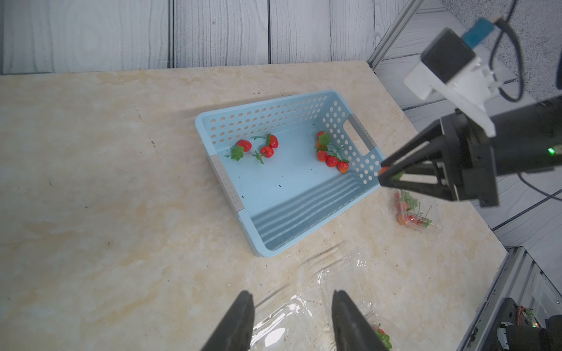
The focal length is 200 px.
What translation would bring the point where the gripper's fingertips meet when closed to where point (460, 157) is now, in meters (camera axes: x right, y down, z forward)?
(0.156, -0.071, 0.081)

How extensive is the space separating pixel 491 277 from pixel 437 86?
0.56 metres

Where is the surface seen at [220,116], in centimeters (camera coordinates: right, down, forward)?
(-9.8, -9.1, 29.4)

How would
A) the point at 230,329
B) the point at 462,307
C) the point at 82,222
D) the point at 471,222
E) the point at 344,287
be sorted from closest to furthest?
1. the point at 230,329
2. the point at 82,222
3. the point at 344,287
4. the point at 462,307
5. the point at 471,222

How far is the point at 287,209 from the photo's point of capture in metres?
0.35

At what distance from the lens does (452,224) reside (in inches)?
19.67

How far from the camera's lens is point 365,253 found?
0.37 m

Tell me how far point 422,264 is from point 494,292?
213 millimetres

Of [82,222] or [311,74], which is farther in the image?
[311,74]

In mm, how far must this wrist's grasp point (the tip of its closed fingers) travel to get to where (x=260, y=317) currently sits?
215

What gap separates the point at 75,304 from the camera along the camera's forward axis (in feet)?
0.71

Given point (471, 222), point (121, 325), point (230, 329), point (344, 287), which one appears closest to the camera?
point (230, 329)

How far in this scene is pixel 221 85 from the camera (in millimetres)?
418

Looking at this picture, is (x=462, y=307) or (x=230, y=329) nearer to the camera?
(x=230, y=329)

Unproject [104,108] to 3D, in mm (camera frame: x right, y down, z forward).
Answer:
(-289, -111, 314)

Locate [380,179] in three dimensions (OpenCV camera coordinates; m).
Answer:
(0.114, -0.003, 0.237)

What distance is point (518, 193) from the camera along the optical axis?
0.54 m

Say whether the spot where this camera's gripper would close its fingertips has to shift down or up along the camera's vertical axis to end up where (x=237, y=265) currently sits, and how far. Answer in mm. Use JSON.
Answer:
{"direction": "down", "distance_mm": 63}

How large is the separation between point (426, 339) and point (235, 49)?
65.2 centimetres

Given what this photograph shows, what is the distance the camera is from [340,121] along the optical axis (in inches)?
16.05

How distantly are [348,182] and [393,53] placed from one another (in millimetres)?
536

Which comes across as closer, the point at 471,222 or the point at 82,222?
the point at 82,222

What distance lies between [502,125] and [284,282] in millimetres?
296

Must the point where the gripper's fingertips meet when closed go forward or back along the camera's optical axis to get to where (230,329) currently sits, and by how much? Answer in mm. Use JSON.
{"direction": "back", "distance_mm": 28}

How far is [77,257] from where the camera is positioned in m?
0.23

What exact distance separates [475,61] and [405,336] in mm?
383

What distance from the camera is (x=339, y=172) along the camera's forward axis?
42.4cm
